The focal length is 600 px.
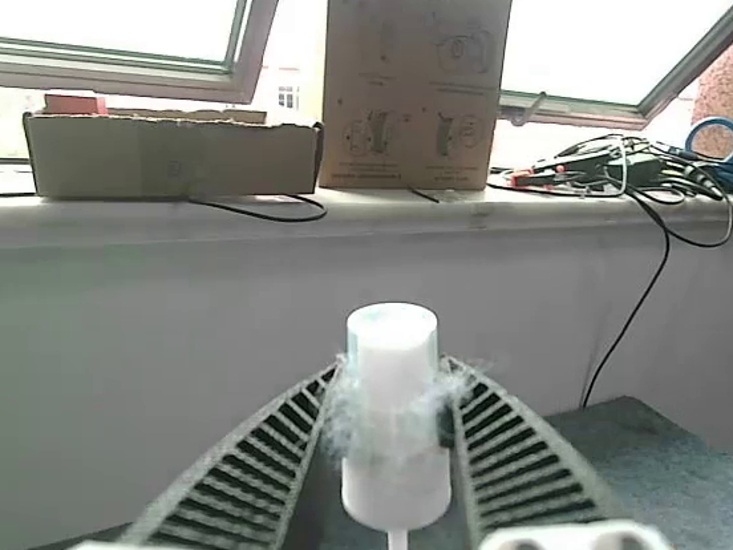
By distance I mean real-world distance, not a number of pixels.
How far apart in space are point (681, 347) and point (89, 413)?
74.3 centimetres

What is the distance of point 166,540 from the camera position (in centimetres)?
8.3

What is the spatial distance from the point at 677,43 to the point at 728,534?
2.705 ft

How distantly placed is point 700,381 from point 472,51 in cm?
62.0

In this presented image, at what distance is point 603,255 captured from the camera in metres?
0.708

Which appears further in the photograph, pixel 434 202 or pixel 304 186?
pixel 434 202

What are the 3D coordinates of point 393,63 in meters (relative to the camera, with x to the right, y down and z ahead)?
(0.024, -0.186, 0.532)

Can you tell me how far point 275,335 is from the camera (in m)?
0.520

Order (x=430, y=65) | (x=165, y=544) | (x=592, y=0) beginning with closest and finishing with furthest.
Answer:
(x=165, y=544) < (x=430, y=65) < (x=592, y=0)

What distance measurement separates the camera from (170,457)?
0.493 metres

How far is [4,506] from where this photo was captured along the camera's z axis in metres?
0.434

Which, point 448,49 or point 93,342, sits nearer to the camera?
point 93,342

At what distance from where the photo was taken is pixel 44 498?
44.8 cm

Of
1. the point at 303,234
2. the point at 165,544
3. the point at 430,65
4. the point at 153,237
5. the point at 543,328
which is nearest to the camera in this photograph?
the point at 165,544

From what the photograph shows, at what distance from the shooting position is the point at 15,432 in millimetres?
429

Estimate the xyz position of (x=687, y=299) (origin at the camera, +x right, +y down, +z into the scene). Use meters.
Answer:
(0.433, 0.033, 0.804)

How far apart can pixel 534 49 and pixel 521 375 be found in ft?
1.919

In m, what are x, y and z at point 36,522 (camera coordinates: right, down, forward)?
(-0.244, 0.184, 0.448)

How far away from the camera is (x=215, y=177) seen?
0.418 metres

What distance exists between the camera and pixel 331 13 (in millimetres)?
495

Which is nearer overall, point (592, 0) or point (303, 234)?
point (303, 234)

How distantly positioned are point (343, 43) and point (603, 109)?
0.753 meters

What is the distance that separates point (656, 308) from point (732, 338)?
207 mm
